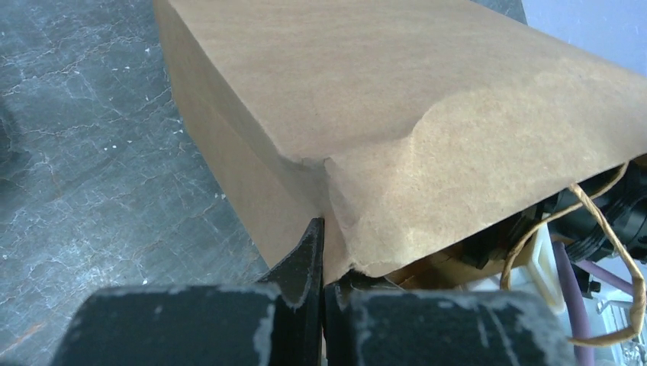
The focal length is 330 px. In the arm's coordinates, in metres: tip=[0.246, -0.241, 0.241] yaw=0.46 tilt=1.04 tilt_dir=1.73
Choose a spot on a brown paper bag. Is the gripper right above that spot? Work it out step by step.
Brown paper bag: at (398, 117)
Going straight down, the gripper lands at: (230, 217)
Gap right in the image ≈ 0.027 m
Gap up in the image ≈ 0.047 m
Image right, in the arm's axes = (cos(yaw), sin(yaw)) = (cos(0.46), sin(0.46)) = (0.896, 0.444)
Image up, in the arm's axes = (-sin(yaw), cos(yaw)) = (-0.444, 0.896)
Move = gap right × image right + gap up × image up = 0.027 × (0.896, 0.444) + 0.047 × (-0.444, 0.896) = (0.003, 0.054) m
Goal = tip + move = (0.246, -0.241) + (0.003, 0.054) = (0.249, -0.187) m
Length of the move = √(0.003² + 0.054²) = 0.054 m
Lined up (within 0.02 m)? 0.054 ≥ 0.02, so no
